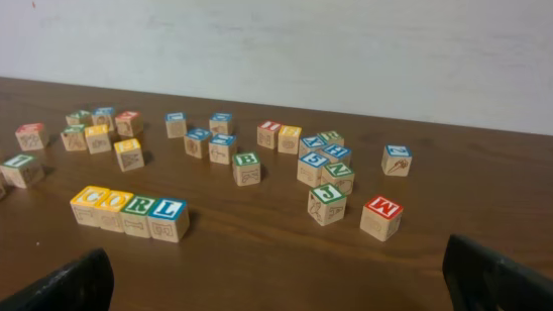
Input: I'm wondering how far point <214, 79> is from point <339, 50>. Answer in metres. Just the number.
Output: 0.248
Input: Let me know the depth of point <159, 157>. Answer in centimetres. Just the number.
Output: 47.2
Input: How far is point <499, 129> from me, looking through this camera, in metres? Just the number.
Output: 0.565
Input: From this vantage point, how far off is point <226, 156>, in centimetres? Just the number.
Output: 45.0
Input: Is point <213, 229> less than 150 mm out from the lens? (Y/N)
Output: N
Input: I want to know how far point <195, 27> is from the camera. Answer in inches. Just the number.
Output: 23.7
